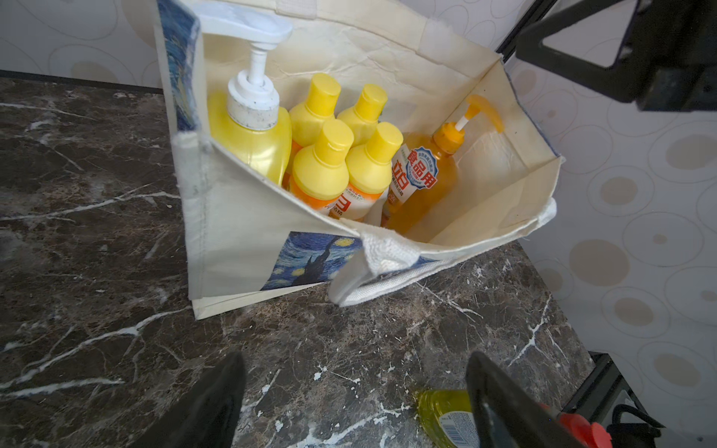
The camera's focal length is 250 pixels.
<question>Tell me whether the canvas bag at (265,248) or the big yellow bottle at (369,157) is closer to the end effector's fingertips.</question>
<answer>canvas bag</answer>
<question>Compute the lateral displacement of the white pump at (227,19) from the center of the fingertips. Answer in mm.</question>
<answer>left by 67</answer>
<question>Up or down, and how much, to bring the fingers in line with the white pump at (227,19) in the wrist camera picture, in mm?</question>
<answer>up by 118</answer>
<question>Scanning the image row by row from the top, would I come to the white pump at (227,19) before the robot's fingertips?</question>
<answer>yes</answer>
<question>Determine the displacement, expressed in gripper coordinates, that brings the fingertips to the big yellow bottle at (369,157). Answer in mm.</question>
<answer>right by 14, up by 32 and forward by 179</answer>
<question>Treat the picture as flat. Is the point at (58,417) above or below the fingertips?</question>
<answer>below</answer>
